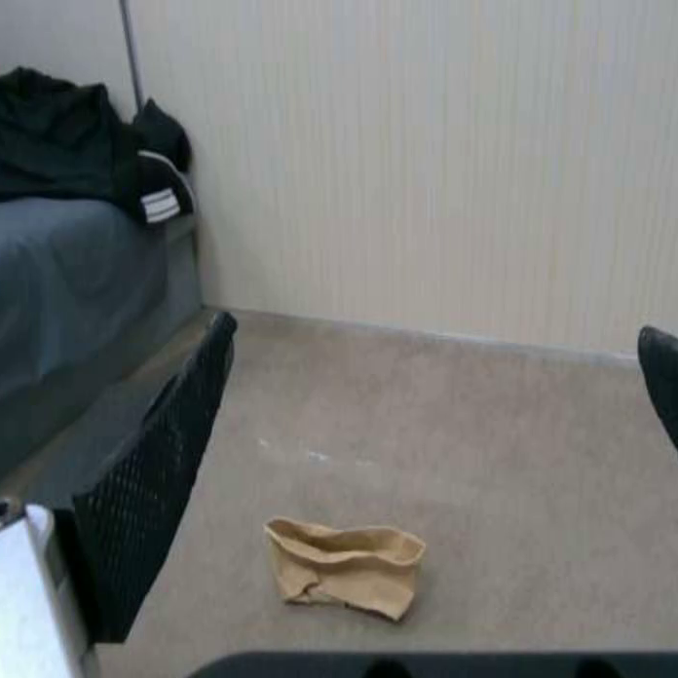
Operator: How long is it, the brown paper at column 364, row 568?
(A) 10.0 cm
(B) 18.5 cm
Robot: (B)
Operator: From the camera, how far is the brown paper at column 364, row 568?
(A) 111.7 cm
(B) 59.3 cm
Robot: (B)
